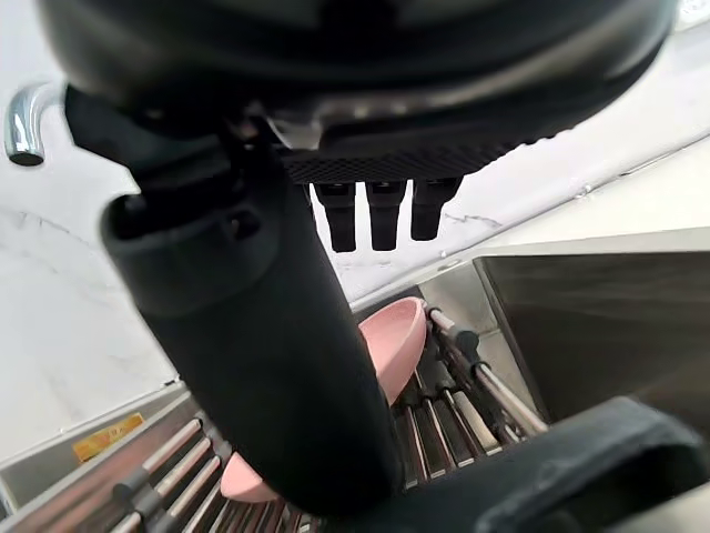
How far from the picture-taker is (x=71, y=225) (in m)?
0.526

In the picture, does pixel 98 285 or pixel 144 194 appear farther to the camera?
pixel 98 285

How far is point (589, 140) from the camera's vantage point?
47.7 centimetres

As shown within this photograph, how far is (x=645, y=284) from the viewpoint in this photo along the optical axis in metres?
0.124

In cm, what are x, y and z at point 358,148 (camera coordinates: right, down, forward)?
(0.0, -2.2, 6.1)

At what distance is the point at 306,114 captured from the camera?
0.051 m

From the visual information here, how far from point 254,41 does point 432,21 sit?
2.2 centimetres

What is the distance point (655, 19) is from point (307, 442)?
8.9 cm

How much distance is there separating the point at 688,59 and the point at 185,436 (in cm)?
76.6

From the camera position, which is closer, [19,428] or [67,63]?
[67,63]

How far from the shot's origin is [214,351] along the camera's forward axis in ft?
0.180

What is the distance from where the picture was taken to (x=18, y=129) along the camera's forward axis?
25.5 centimetres

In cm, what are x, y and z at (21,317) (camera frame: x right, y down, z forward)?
(-55.2, 7.7, 54.0)

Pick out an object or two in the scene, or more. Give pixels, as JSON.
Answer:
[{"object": "dish", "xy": [397, 345]}]

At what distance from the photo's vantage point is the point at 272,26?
0.040m

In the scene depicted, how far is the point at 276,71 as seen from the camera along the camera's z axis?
0.044 meters

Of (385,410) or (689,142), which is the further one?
(689,142)
